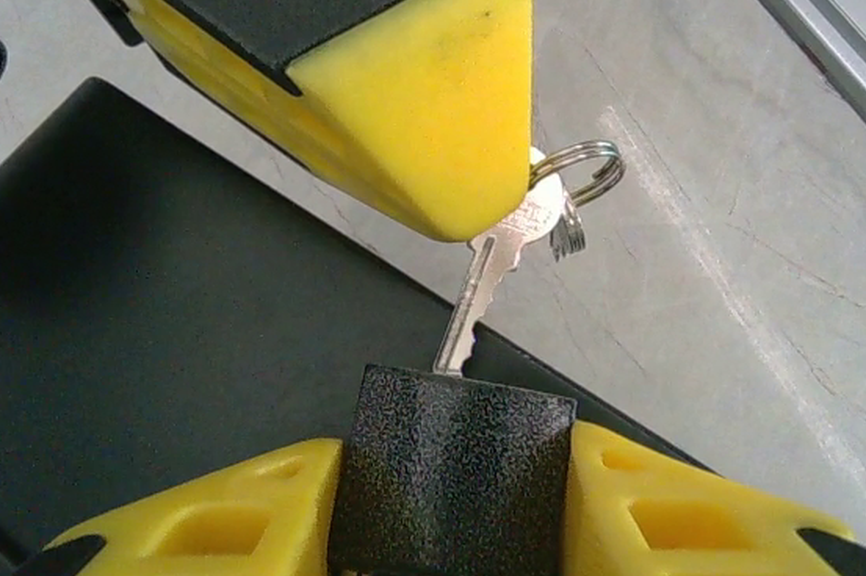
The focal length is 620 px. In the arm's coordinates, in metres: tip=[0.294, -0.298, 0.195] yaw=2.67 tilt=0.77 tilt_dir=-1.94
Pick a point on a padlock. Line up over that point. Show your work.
Padlock: at (453, 478)
Going straight down, the gripper lands at: (448, 469)
Error right in the picture ≈ 0.001 m
Error up in the picture ≈ 0.000 m
Picture right, in the arm's axes = (cos(yaw), sin(yaw)) = (cos(2.67), sin(2.67)) = (-0.891, 0.454)
Picture up, in the arm's axes = (-sin(yaw), cos(yaw)) = (-0.454, -0.891)
Move = error right * picture right + error up * picture up = 0.001 * (-0.891, 0.454) + 0.000 * (-0.454, -0.891) = (-0.001, 0.000) m
New position = tip + move = (0.294, -0.298) + (-0.001, 0.000) = (0.293, -0.298) m
Length of the move = sqrt((-0.001)^2 + 0.000^2) = 0.001 m
Lined up already (within 0.02 m)? 0.001 < 0.02, so yes
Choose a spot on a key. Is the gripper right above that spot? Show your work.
Key: at (476, 290)
Going straight down, the gripper lands at: (448, 469)
Error right in the picture ≈ 0.005 m
Error up in the picture ≈ 0.027 m
Picture right, in the arm's axes = (cos(yaw), sin(yaw)) = (cos(2.67), sin(2.67)) = (-0.891, 0.454)
Picture up, in the arm's axes = (-sin(yaw), cos(yaw)) = (-0.454, -0.891)
Move = error right * picture right + error up * picture up = 0.005 * (-0.891, 0.454) + 0.027 * (-0.454, -0.891) = (-0.017, -0.022) m
New position = tip + move = (0.294, -0.298) + (-0.017, -0.022) = (0.277, -0.320) m
Length of the move = sqrt((-0.017)^2 + (-0.022)^2) = 0.028 m
Lined up (within 0.02 m)? 0.028 >= 0.02, so no
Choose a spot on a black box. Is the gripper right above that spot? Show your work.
Black box: at (140, 298)
Going straight down, the gripper lands at: (448, 469)
Error right in the picture ≈ -0.055 m
Error up in the picture ≈ 0.029 m
Picture right, in the arm's axes = (cos(yaw), sin(yaw)) = (cos(2.67), sin(2.67)) = (-0.891, 0.454)
Picture up, in the arm's axes = (-sin(yaw), cos(yaw)) = (-0.454, -0.891)
Move = error right * picture right + error up * picture up = -0.055 * (-0.891, 0.454) + 0.029 * (-0.454, -0.891) = (0.036, -0.051) m
New position = tip + move = (0.294, -0.298) + (0.036, -0.051) = (0.330, -0.349) m
Length of the move = sqrt(0.036^2 + (-0.051)^2) = 0.062 m
Lined up (within 0.02 m)? 0.062 >= 0.02, so no
